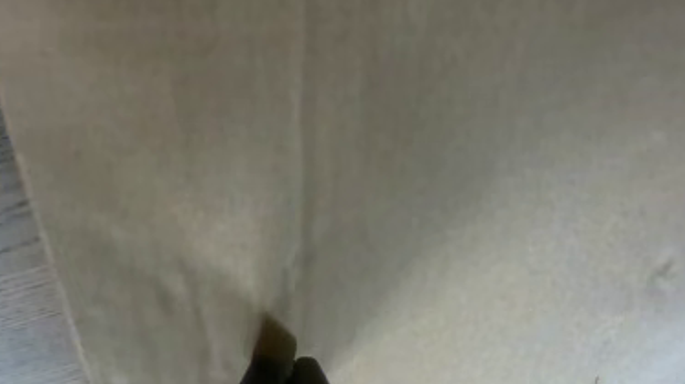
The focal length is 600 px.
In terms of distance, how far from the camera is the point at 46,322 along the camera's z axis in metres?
0.203

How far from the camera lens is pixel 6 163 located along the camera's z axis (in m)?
0.166

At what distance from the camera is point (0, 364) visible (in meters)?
0.206

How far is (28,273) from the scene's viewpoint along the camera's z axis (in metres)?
0.189
